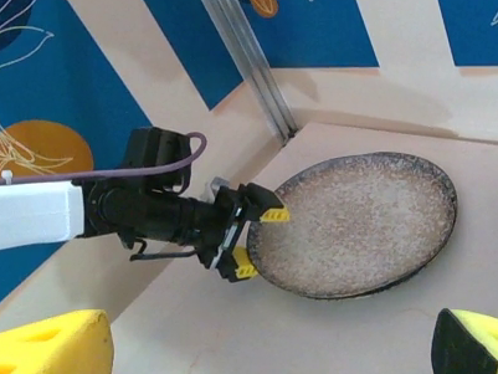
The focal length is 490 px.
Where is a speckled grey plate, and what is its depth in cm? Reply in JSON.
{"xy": [373, 215], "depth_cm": 65.8}
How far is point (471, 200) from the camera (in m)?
0.64
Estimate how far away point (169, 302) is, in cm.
73.7
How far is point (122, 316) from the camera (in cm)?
75.9
